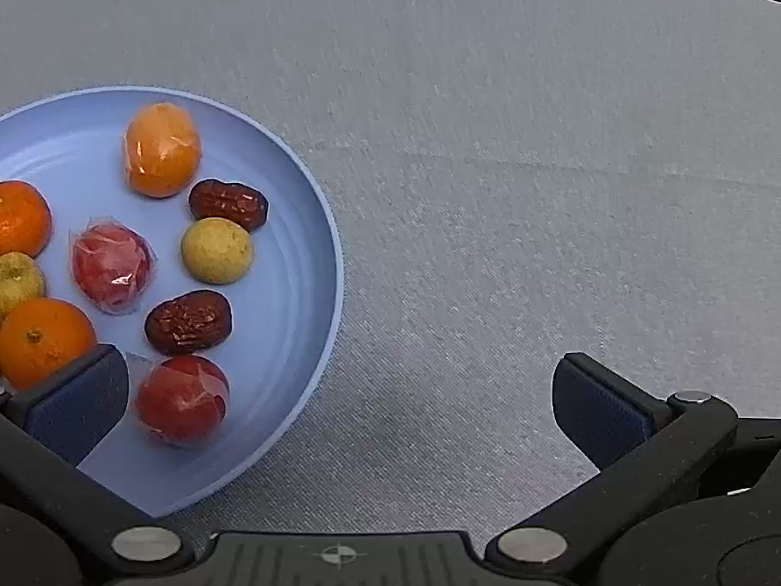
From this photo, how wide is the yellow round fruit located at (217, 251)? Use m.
0.028 meters, roughly.

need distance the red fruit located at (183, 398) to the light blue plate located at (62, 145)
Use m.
Roughly 0.147 meters.

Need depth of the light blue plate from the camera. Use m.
Estimated at 0.287 meters.

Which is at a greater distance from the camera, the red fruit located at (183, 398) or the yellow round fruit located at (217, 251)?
Farther: the yellow round fruit

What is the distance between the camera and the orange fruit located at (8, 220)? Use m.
Approximately 0.240 meters.

